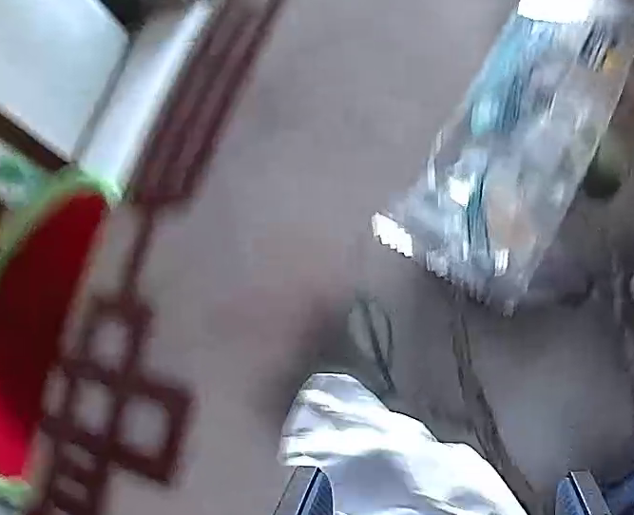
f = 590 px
Prompt: I'm trying to figure out if the foil wrapper located at (405, 507) or the tabletop located at (261, 182) is closer to the camera. Which?
Response: foil wrapper

Prompt: Along the viewing direction, how far away is the spot at (355, 185)? Report lengths in cm. Digits only.
Response: 21.9

Prompt: Say which is nearer to the lens: the spot at (16, 483) or the spot at (52, 418).
Response: spot at (52, 418)

Prompt: Which one is closer to the lens, the spot at (127, 4) or the spot at (410, 207), in this image?
Response: spot at (410, 207)

Prompt: How much distance separates the camera from the spot at (505, 365)? Report lengths in cm. Digits only.
Response: 16.8

Prompt: Compute the depth of the spot at (499, 167) in camera coordinates. Report lengths in cm. Digits only.
Response: 17.9

Prompt: Between the tabletop located at (261, 182) and the foil wrapper located at (405, 507), what's the distance? Report lengths in cm. Digits only.
Response: 15.1

